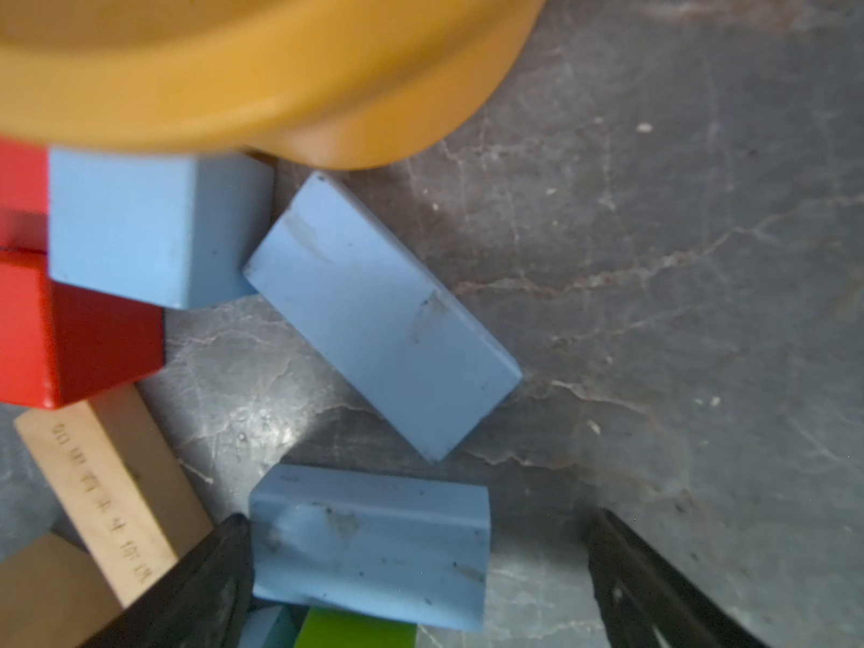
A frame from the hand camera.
my fingertips and the plain wooden brick @ [102, 504]: how far apart?
8.6 cm.
how far r the fingers from the blue brick @ [370, 555]
1.4 cm.
